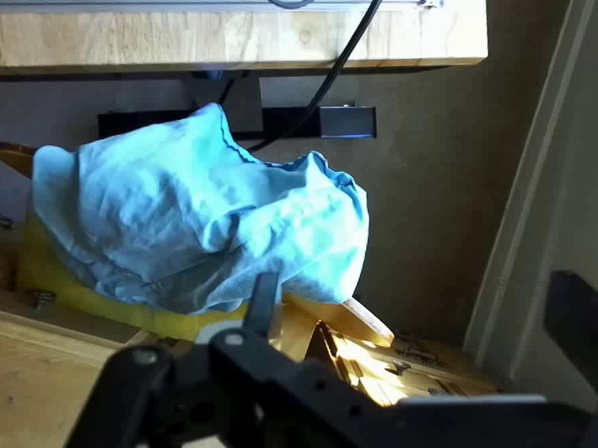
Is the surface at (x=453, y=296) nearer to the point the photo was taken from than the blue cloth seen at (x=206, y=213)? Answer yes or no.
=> no
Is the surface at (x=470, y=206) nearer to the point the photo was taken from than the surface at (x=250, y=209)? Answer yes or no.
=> no
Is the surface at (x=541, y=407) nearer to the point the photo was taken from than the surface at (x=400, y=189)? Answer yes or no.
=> yes
